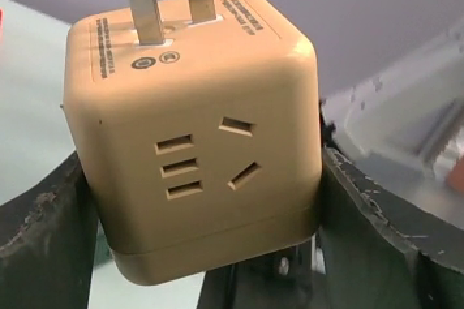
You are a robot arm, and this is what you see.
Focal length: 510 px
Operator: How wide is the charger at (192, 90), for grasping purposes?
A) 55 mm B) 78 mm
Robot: A
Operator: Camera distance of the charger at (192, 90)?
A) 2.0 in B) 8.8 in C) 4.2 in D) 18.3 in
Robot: C
